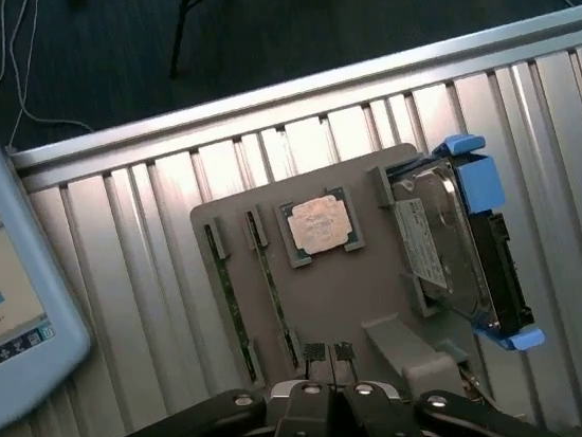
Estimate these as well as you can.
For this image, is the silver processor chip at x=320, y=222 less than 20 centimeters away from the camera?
no
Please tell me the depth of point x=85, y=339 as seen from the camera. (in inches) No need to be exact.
13 inches, roughly.
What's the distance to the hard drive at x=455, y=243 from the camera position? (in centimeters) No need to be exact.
That's 23 centimeters.
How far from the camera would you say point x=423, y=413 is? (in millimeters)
Somewhere near 94 millimeters.
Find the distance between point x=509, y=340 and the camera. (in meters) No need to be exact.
Maybe 0.21 meters.
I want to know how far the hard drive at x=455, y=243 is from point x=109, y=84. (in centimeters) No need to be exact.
That's roughly 123 centimeters.
